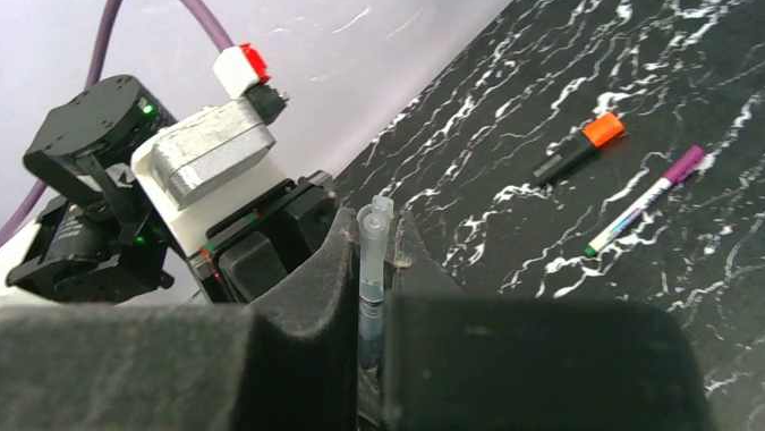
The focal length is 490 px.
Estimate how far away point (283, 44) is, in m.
0.645
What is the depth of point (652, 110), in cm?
50.7
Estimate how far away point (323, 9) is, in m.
0.647
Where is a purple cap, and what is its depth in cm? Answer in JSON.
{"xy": [679, 170], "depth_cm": 44.8}
